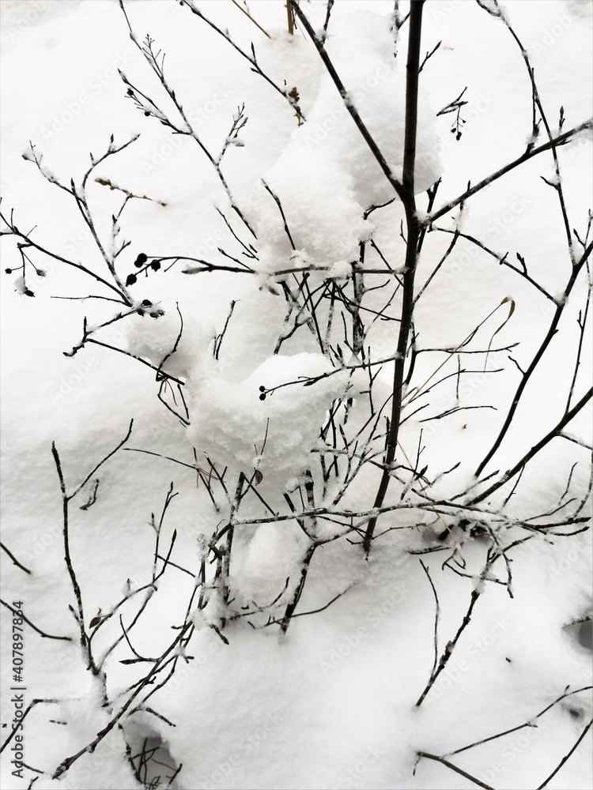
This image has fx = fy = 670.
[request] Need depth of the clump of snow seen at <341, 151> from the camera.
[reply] That's 0.663m.
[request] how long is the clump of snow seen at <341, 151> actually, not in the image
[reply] About 0.260m.
